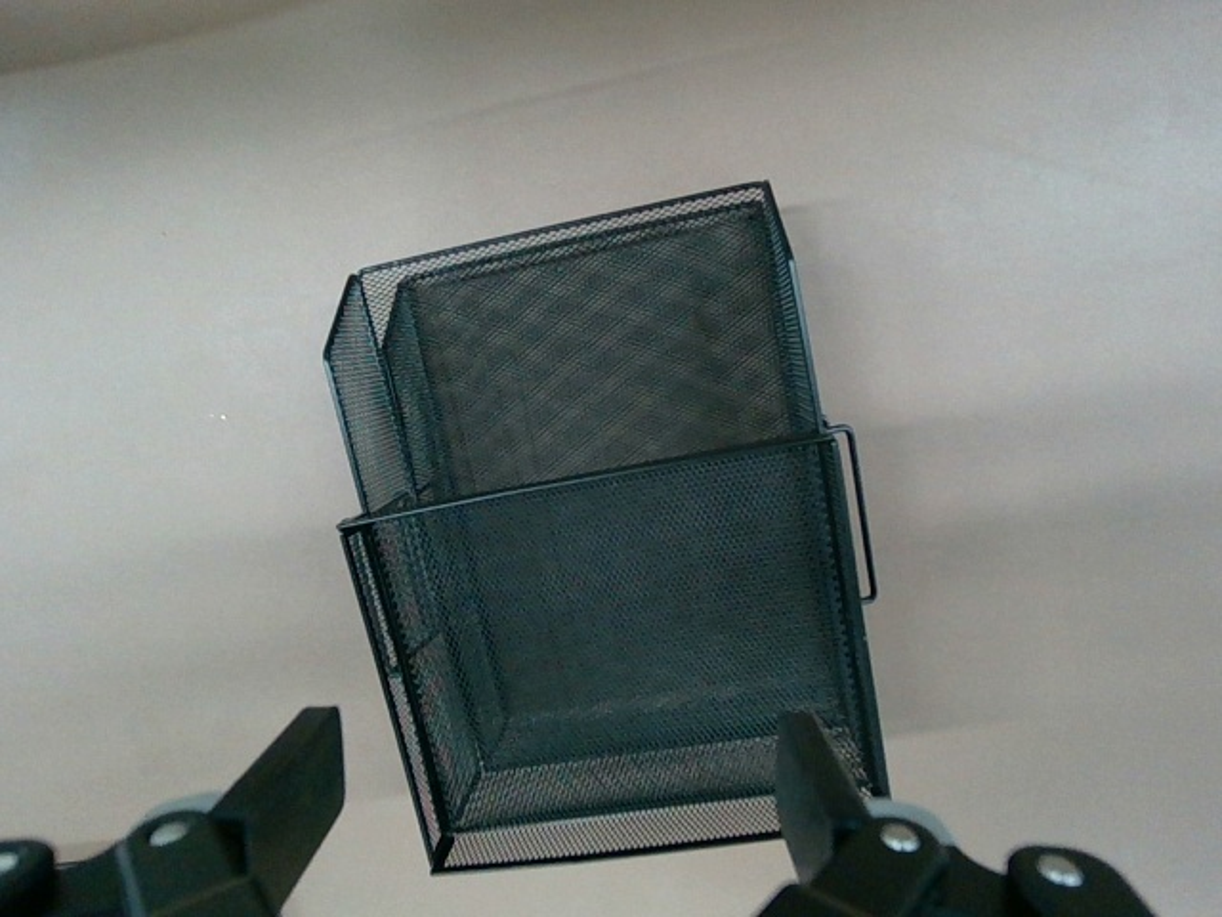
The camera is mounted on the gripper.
Prompt: width of the basket?
Response: About 253 mm.

Prompt: Tell me how far into the scene the basket sits, measured from the camera.
Response: About 513 mm.

Prompt: How long is the basket, measured along its longest visible side?
Response: I'd put the basket at 371 mm.

